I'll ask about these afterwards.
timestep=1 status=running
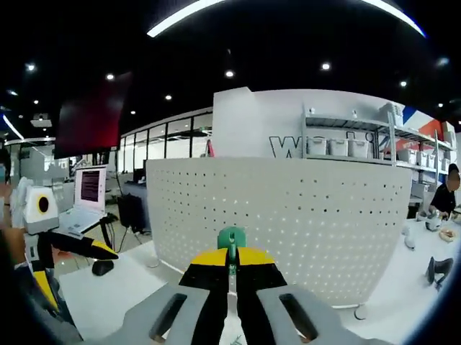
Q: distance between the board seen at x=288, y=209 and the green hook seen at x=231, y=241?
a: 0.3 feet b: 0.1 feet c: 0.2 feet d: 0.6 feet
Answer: d: 0.6 feet
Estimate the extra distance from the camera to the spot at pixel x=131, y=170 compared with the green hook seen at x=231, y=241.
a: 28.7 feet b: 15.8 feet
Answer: b: 15.8 feet
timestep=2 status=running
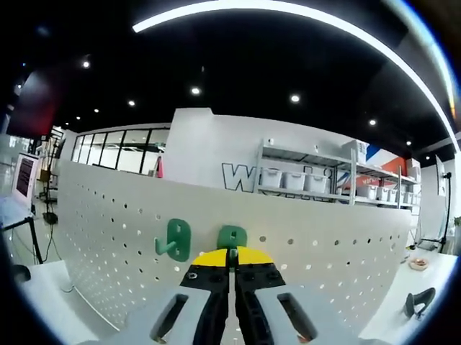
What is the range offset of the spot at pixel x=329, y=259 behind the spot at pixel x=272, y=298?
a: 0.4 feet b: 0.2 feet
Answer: b: 0.2 feet
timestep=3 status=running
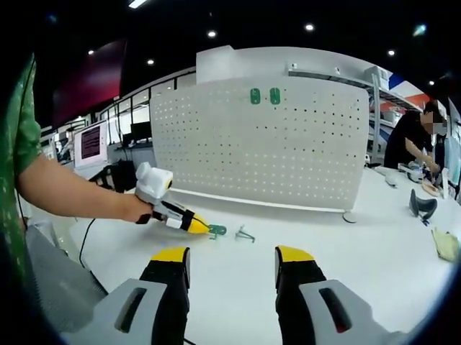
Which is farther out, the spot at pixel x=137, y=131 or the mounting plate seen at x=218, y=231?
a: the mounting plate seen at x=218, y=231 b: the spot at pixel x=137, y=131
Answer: b: the spot at pixel x=137, y=131
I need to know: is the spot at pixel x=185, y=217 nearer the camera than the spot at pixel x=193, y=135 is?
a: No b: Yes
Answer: b: Yes
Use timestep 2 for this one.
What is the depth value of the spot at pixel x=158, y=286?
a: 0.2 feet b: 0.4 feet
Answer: b: 0.4 feet
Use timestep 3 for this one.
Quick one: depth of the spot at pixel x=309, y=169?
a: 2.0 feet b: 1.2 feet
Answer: b: 1.2 feet
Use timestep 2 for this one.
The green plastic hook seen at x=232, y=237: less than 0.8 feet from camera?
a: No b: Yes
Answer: b: Yes
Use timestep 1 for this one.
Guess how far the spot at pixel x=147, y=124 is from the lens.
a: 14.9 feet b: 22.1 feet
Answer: a: 14.9 feet
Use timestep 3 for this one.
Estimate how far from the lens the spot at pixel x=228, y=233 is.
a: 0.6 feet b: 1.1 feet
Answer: b: 1.1 feet
